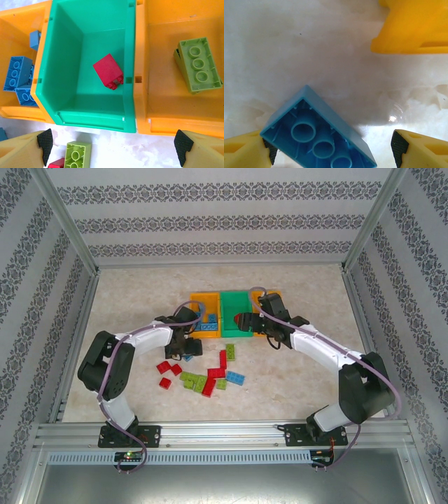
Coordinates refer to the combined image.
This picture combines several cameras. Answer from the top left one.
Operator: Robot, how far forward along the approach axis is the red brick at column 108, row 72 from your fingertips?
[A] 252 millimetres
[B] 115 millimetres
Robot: [B] 115 millimetres
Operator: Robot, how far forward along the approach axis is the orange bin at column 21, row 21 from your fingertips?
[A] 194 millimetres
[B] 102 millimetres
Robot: [A] 194 millimetres
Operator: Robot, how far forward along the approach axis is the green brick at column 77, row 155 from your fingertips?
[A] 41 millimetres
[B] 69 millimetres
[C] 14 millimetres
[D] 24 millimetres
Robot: [B] 69 millimetres
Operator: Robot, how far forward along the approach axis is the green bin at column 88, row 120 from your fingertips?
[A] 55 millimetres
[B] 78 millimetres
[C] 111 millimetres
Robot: [B] 78 millimetres
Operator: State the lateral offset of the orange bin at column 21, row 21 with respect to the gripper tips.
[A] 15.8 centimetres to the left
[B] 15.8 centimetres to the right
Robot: [A] 15.8 centimetres to the left
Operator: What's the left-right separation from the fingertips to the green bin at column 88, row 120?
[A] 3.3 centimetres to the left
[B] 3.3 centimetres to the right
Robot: [A] 3.3 centimetres to the left
